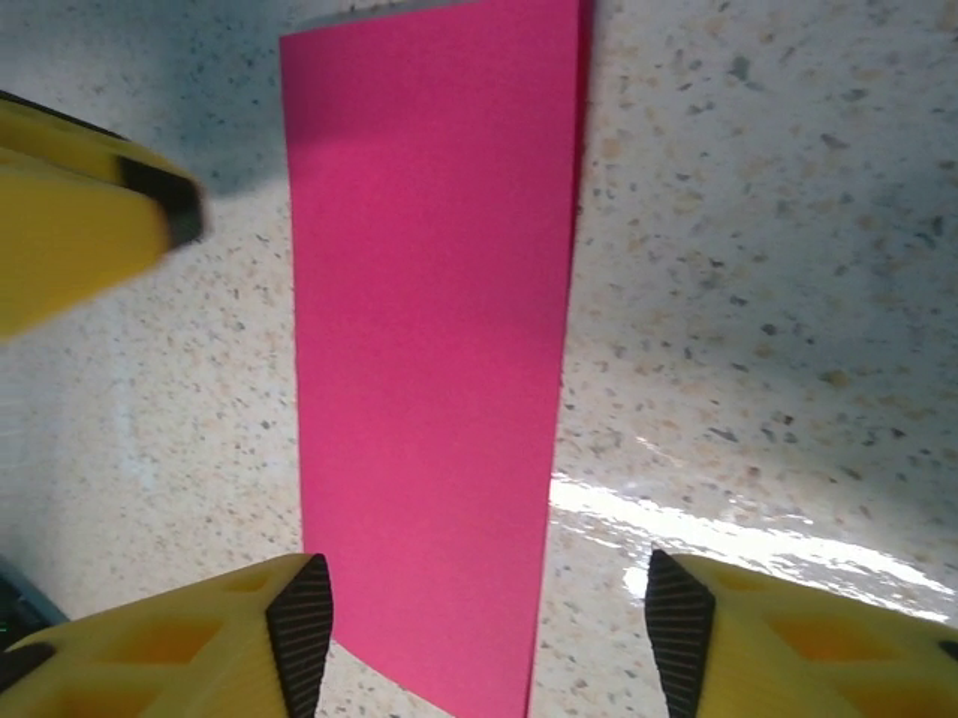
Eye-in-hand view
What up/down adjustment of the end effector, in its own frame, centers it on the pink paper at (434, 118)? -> Shift 0.063m up.
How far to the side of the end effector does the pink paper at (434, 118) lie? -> Roughly 0.013m left for the pink paper at (434, 118).
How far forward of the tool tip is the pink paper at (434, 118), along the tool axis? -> It's 0.089m.
